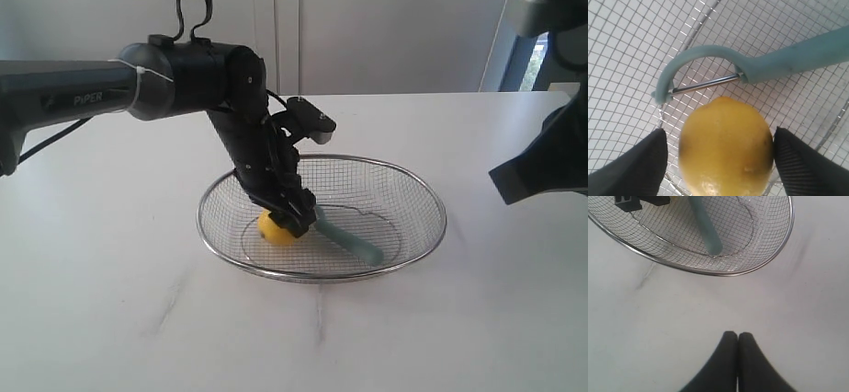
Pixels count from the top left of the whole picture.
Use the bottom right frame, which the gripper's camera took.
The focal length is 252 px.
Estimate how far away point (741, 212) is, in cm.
41.0
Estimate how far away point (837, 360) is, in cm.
37.2
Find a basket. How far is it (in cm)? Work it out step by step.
Pixel: (791, 218)
Edge pixels: (596, 224), (793, 224)
Size in pixels = 793 − 596 = 197 px
Actual size ≈ 25.6 cm
Depth = focal length × actual size / size in pixels = 252 × 25.6 / 197 = 32.7 cm
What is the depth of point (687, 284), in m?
0.38
